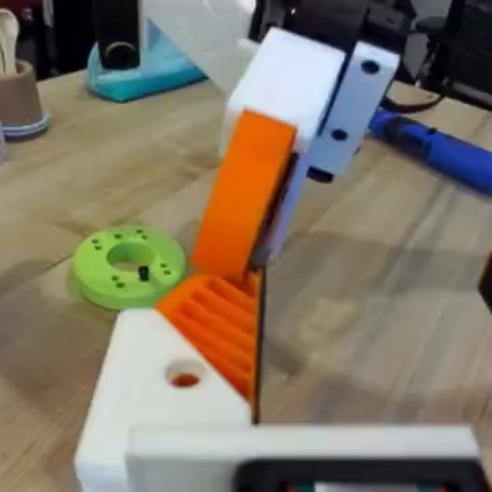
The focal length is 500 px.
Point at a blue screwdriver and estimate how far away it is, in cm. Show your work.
Pixel: (472, 164)
Edges: (442, 172), (458, 139)
Apparent span = sqrt((458 - 442)^2 + (172 - 139)^2) = 37 px
Physical span ≈ 4.3 cm
Distance from the camera = focal length * physical span / apparent span = 500 * 4.3 / 37 = 58.1 cm
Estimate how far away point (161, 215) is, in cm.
48.3
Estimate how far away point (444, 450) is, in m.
0.081
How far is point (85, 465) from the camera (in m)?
0.091
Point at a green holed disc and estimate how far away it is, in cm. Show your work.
Pixel: (129, 260)
Edges: (73, 267), (185, 267)
Apparent span = 185 - 73 = 112 px
Physical span ≈ 8.6 cm
Distance from the camera = focal length * physical span / apparent span = 500 * 8.6 / 112 = 38.4 cm
